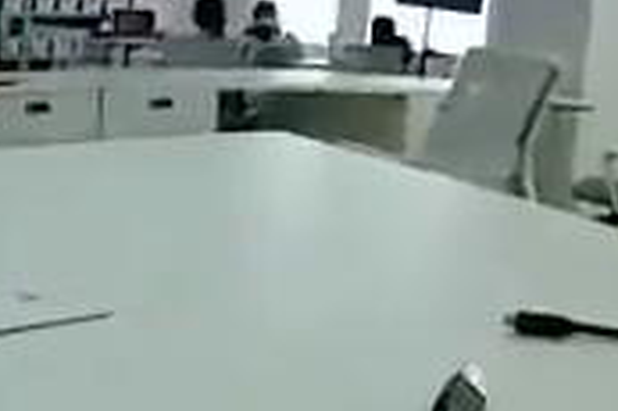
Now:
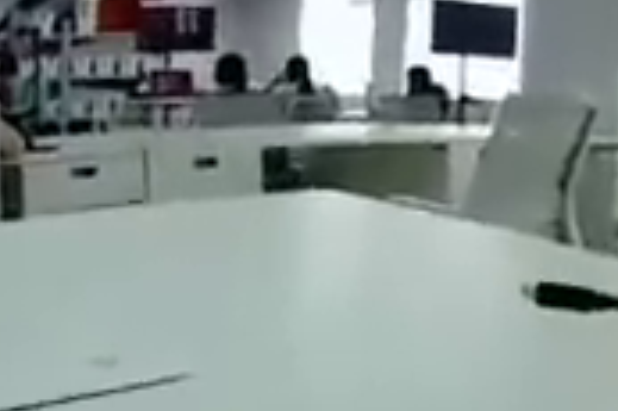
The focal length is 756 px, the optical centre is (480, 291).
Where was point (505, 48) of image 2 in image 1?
[472, 3]
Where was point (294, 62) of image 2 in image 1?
[262, 8]
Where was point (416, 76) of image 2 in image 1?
[380, 27]
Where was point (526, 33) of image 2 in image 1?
out of view
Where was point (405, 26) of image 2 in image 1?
out of view
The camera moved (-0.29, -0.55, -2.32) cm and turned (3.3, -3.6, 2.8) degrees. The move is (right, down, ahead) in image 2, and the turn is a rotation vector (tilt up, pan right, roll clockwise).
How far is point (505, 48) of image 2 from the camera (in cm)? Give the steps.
Same point in image 1: (472, 3)
Lens distortion: too large to triangulate
Estimated depth ≈ 466.0 cm
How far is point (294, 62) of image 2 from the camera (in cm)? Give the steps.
Same point in image 1: (262, 8)
Lens distortion: too large to triangulate
Estimated depth ≈ 520.2 cm
